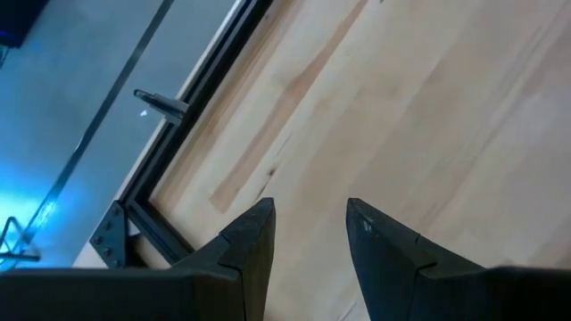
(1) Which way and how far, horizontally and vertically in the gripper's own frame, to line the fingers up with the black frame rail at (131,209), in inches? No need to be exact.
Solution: left 7, down 4
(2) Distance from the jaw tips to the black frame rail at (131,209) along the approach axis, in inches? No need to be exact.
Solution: 7
